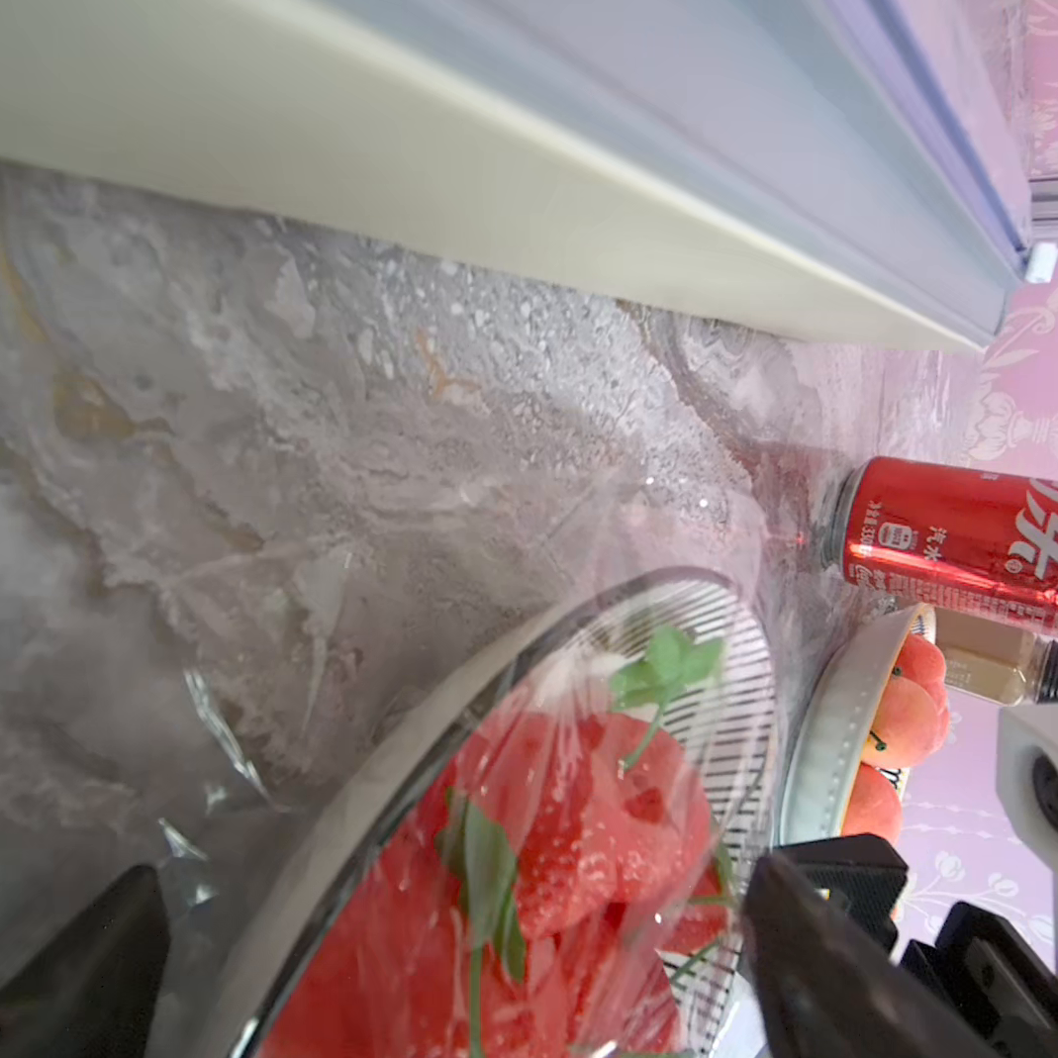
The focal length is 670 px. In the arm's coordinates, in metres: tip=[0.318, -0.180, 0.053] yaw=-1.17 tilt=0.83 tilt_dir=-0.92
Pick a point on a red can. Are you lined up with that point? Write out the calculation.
Red can: pixel (1022, 551)
Spot straight below the gripper: (298, 763)
Error right in the image ≈ 0.314 m
Error up in the image ≈ -0.023 m, ignoring height (the point only appears above the landing spot because of the viewpoint)
Image right, in the arm's axes = (cos(yaw), sin(yaw)) = (cos(-1.17), sin(-1.17)) = (0.390, -0.921)
Image up, in the arm's axes = (-sin(yaw), cos(yaw)) = (0.921, 0.390)
Move = error right × image right + error up × image up = 0.314 × (0.390, -0.921) + (-0.023) × (0.921, 0.390) = (0.101, -0.298) m
Target = tip + move = (0.318, -0.180) + (0.101, -0.298) = (0.419, -0.478) m
Length of the move = √(0.101² + (-0.298)²) = 0.315 m
Lined up (within 0.02 m)? 0.315 ≥ 0.02, so no
